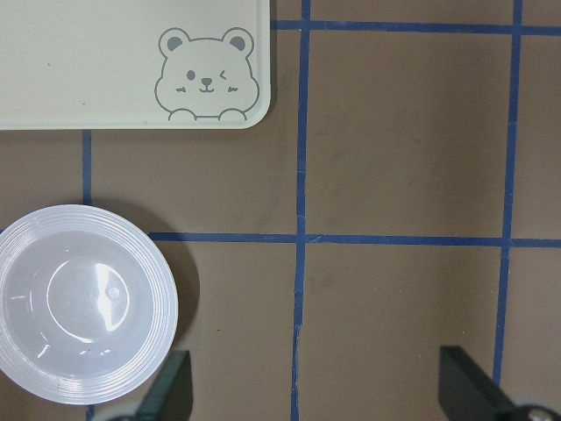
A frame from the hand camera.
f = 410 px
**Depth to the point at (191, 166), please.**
Roughly 46.2 cm from the viewpoint.

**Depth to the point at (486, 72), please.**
Roughly 45.4 cm from the viewpoint.

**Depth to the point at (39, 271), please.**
Roughly 45.7 cm from the viewpoint.

